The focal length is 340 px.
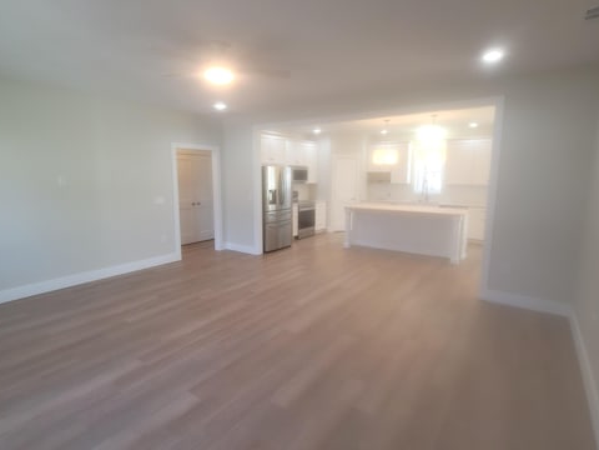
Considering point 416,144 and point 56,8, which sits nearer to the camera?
point 56,8

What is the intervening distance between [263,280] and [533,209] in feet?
11.8

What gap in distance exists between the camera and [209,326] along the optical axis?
3.58 meters

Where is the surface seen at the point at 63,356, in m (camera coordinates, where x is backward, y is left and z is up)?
(-2.97, 2.10, -1.17)

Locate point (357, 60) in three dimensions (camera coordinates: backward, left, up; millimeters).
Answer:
(-3412, -571, 1634)

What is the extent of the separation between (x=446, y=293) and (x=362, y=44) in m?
3.35

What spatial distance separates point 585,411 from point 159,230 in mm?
5876

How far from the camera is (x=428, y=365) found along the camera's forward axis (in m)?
2.90

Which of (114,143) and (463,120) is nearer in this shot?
(114,143)

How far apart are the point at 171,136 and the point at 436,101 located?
14.2 ft

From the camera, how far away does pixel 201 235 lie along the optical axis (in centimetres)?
821

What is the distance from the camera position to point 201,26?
2621 mm

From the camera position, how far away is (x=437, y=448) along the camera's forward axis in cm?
202

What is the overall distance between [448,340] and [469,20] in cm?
274

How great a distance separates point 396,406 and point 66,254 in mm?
4761

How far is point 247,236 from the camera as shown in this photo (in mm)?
7008

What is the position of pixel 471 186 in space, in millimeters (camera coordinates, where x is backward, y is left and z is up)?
(-8288, -4095, 912)

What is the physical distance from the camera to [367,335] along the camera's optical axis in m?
3.42

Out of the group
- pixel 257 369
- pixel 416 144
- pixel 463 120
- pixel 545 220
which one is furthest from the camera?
pixel 416 144

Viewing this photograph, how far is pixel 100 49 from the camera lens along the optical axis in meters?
3.07

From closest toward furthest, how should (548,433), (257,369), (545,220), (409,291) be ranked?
(548,433), (257,369), (545,220), (409,291)

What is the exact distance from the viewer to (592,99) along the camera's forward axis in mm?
3656
